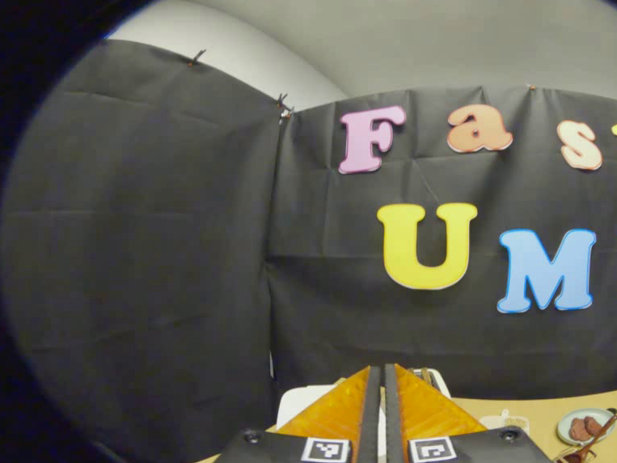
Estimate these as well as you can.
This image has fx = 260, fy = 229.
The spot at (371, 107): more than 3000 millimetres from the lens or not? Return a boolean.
False
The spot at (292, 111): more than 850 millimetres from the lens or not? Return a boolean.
True
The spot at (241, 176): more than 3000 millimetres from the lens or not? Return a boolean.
False
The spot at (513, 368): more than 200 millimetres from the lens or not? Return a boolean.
True
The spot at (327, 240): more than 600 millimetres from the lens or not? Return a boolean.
True
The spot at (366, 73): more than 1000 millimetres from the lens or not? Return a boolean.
True
